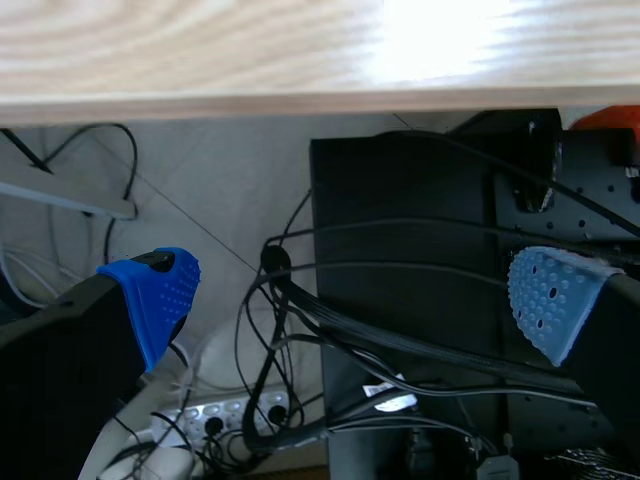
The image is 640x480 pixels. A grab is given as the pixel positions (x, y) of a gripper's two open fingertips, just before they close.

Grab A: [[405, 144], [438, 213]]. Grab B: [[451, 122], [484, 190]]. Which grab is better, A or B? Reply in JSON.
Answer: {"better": "B", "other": "misses"}

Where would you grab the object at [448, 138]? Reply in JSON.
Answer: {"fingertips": [[443, 157], [468, 130]]}

